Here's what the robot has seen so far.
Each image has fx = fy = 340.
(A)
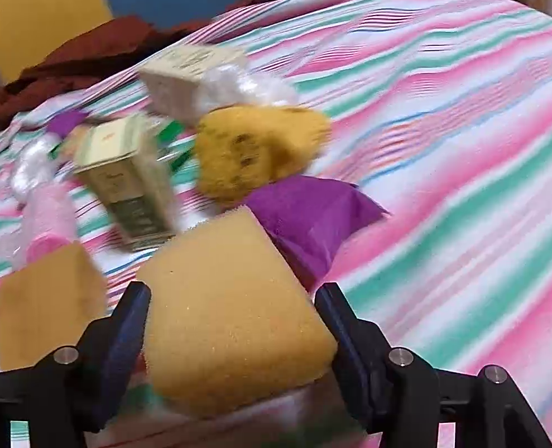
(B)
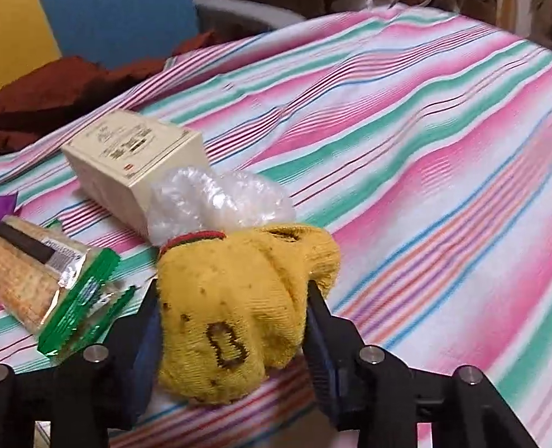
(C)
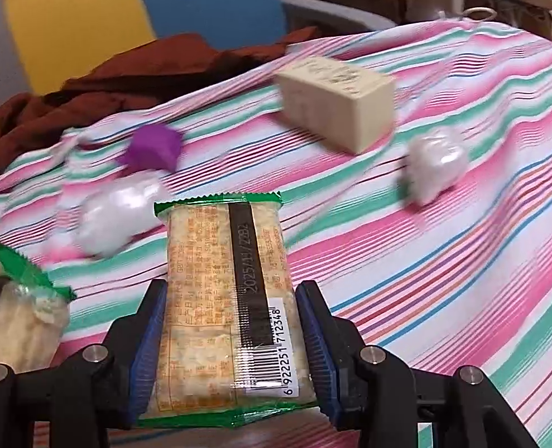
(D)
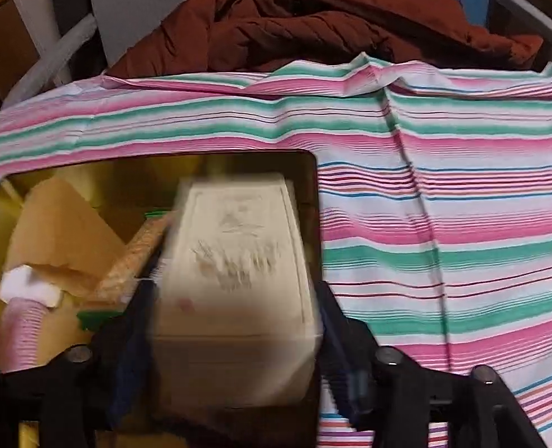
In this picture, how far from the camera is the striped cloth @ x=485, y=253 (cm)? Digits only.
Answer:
20.9
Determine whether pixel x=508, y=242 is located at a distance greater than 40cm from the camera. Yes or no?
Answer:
No.
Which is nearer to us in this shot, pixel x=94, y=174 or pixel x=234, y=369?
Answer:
pixel x=234, y=369
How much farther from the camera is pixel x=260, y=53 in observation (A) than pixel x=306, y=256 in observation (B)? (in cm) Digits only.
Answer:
22.1
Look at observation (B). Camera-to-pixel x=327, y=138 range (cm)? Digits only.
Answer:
23.5
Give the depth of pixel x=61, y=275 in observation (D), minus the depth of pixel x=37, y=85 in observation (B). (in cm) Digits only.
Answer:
-20.6
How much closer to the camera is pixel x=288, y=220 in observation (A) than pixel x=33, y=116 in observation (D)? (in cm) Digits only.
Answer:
24.7
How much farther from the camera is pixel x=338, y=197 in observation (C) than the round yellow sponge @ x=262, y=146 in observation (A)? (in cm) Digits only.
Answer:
5.3
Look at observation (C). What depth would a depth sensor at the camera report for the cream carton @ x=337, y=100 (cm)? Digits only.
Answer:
24.1
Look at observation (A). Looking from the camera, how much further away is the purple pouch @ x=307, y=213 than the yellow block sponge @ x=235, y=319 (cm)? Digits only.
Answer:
5.6
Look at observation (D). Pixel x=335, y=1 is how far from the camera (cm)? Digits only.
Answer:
42.5
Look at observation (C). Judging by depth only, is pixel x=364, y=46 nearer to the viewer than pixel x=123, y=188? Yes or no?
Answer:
No.
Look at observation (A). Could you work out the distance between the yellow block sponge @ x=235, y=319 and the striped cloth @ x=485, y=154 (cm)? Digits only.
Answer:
18.3
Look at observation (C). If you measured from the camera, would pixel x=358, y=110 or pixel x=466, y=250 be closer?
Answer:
pixel x=466, y=250
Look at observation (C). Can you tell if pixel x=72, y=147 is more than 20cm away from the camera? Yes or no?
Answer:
Yes.
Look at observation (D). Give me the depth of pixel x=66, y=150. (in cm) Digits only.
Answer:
33.1
